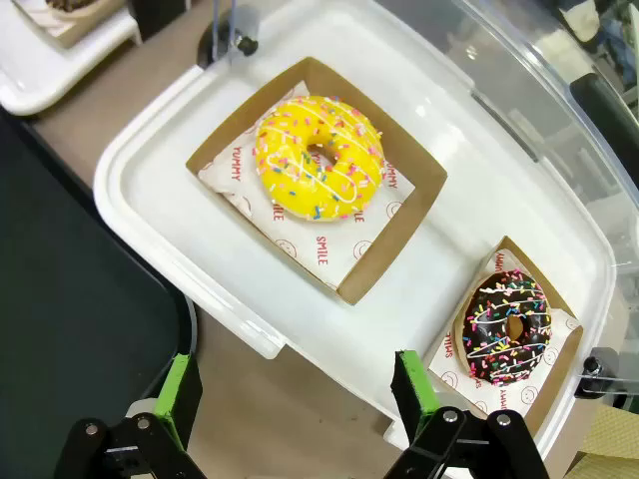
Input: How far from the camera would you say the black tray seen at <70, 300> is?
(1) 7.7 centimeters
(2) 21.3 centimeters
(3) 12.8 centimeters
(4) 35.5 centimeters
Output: 2
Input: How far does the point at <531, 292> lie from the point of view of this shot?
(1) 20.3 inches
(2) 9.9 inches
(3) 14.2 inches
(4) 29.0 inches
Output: 2
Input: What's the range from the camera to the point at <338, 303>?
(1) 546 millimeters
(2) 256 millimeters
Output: 2
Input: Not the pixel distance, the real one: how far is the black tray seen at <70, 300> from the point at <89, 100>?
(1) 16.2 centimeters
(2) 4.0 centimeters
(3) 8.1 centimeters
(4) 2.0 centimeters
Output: 1
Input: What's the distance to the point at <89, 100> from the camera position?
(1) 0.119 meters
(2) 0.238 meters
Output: 2
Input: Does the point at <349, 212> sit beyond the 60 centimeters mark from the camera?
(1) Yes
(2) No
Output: 2
